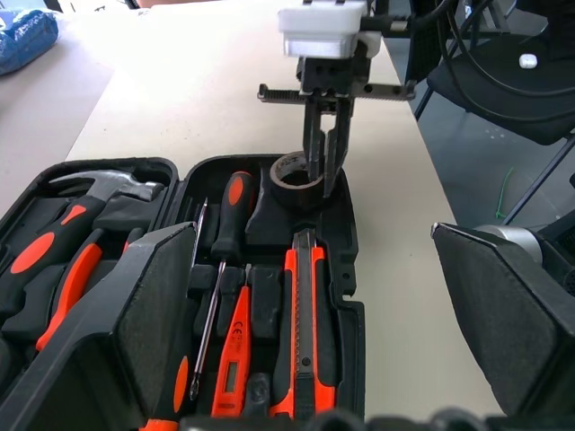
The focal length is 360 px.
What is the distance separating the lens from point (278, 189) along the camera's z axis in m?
0.28

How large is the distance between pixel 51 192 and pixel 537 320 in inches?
14.68

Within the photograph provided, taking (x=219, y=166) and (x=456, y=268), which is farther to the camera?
(x=219, y=166)

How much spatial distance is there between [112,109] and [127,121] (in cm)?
4.0

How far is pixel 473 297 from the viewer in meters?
0.08

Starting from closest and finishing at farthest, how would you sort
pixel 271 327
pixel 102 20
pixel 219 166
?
pixel 271 327 < pixel 219 166 < pixel 102 20

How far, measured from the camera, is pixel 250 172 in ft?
1.05

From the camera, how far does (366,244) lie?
28.3 cm

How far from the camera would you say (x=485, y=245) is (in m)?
0.08

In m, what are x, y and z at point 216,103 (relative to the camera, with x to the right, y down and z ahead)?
(-0.085, -0.139, 0.433)

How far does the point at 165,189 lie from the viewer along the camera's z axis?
0.30 metres

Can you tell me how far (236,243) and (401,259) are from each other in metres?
0.13

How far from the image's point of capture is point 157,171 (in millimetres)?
328

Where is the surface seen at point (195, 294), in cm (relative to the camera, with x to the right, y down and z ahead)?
(-6.3, 5.3, 24.3)

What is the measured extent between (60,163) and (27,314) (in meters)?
0.15

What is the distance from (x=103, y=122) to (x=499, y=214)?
1.21 meters

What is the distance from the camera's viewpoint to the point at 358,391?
0.19m

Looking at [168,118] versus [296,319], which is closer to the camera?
[296,319]

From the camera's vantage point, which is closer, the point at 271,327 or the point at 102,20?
the point at 271,327

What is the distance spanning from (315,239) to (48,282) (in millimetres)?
195

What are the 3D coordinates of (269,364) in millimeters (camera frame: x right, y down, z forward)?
(-10, 92, 221)

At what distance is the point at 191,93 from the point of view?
0.45 meters

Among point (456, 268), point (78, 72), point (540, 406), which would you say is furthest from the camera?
point (78, 72)
